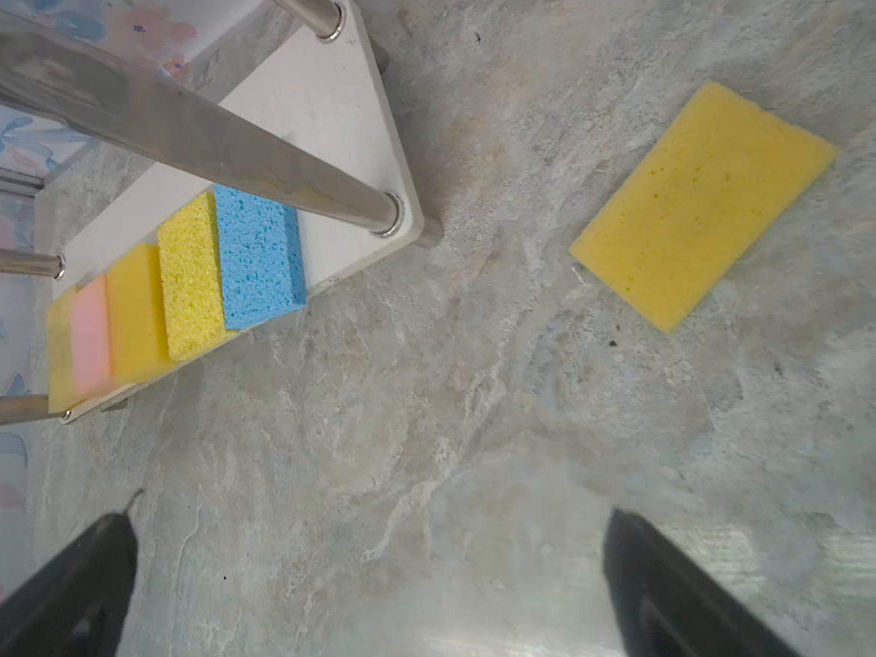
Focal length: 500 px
If the pale yellow sponge at <191, 232> were knocked straight sideways toward the farther of the photo's left and right edges, which edge would it head for, right or left?
[1] right
[2] left

[1]

Which edge of the image, right or left, is the gripper closer to than the pale yellow sponge at <191, 232> is?
[1] left
[2] right

[2]

